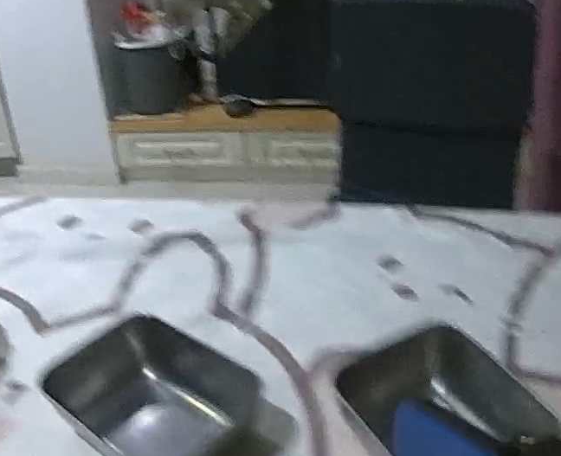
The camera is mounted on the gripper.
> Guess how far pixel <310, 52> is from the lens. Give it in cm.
About 213.7 centimeters
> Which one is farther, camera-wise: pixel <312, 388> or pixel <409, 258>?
Pixel <409, 258>
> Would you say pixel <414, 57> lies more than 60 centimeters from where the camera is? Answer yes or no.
Yes
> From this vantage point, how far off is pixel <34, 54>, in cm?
About 219.1 centimeters
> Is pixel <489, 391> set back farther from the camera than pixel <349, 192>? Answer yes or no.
No
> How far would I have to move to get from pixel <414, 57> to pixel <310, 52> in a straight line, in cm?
About 103.5 centimeters
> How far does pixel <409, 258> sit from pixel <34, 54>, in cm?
About 201.3 centimeters
